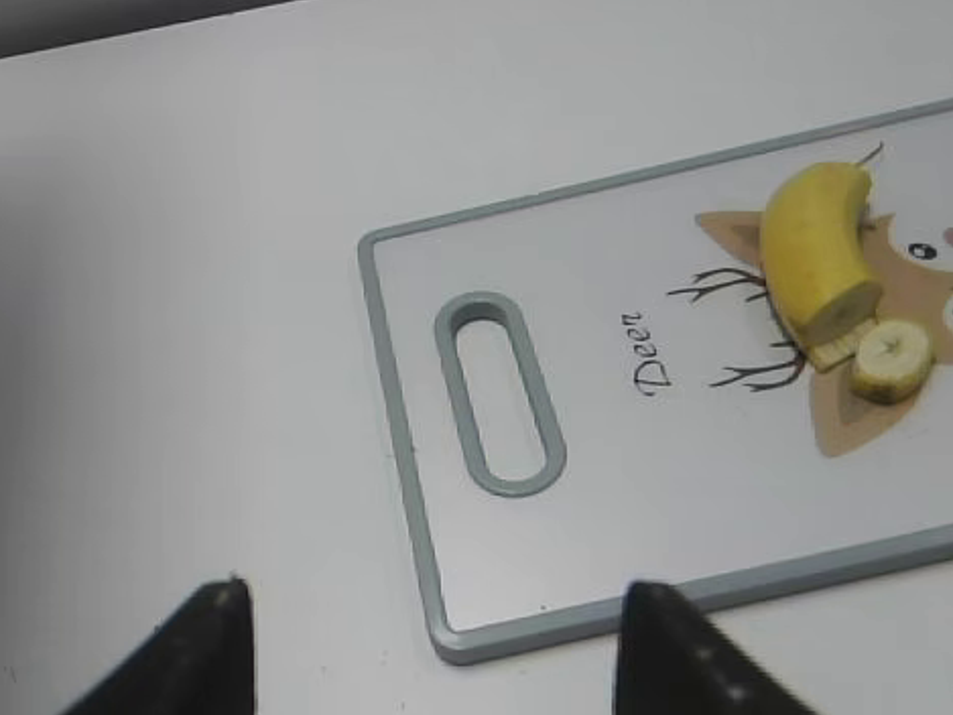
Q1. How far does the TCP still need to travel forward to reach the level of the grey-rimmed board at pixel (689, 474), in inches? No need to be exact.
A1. 9

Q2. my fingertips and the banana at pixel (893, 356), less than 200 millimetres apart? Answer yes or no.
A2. No

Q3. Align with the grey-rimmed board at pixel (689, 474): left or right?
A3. right

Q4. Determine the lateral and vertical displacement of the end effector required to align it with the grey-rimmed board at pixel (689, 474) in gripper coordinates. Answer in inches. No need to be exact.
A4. right: 4 / down: 3

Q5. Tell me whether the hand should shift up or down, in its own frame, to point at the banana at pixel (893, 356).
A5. down

